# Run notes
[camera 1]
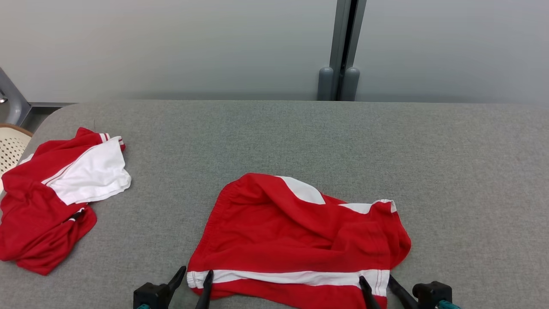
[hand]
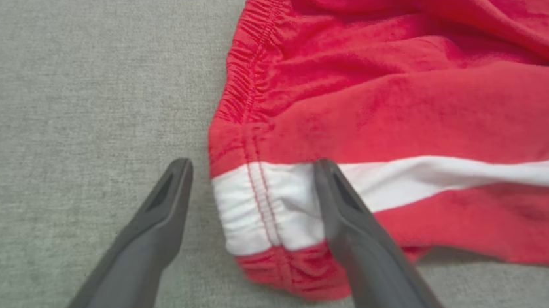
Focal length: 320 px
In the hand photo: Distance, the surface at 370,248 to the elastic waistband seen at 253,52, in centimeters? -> The elastic waistband seen at 253,52 lies at a distance from the surface at 370,248 of about 11.9 centimeters.
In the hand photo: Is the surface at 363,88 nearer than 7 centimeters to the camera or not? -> No
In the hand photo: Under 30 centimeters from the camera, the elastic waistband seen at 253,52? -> Yes
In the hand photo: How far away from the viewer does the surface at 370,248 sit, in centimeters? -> From where the picture was taken, the surface at 370,248 is about 7.4 centimeters away.
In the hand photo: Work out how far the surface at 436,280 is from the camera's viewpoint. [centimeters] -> The estimated depth of the surface at 436,280 from the camera is 12.5 centimeters.
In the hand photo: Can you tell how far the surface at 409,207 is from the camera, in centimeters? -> The depth of the surface at 409,207 is 12.2 centimeters.
